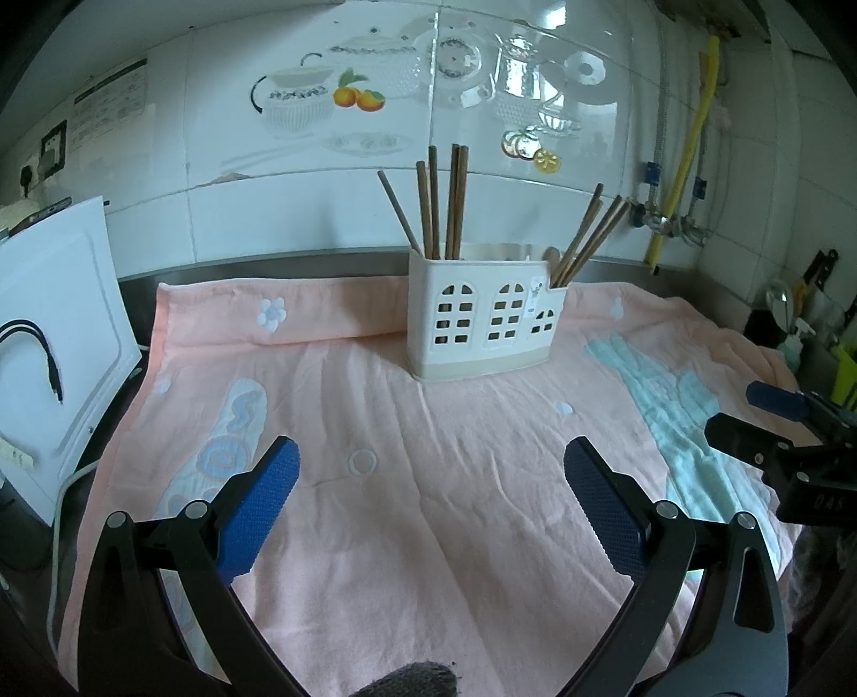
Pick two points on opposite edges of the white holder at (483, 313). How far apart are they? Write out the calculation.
Actual size ≈ 15.5 cm
Edges: (485, 244), (487, 373)
Apparent size = √((487 − 485)² + (373 − 244)²) = 129 px
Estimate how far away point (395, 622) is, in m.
0.157
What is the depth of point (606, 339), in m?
0.499
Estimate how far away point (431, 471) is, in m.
0.270
